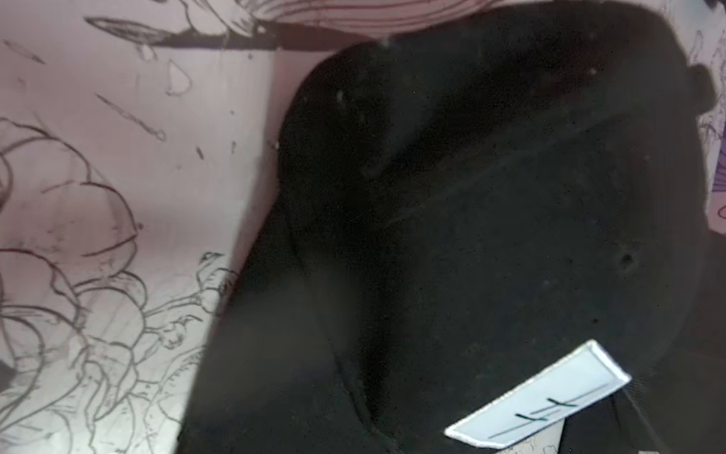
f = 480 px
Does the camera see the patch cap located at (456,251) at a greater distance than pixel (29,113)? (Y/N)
Y.
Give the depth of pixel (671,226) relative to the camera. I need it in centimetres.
14.8cm from the camera.
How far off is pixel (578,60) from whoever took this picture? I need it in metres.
Depth: 0.131m.
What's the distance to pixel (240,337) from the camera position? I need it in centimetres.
Roughly 13.5cm.
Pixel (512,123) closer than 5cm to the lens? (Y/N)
N.
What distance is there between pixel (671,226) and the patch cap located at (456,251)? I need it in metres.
Roughly 0.058m in a straight line.
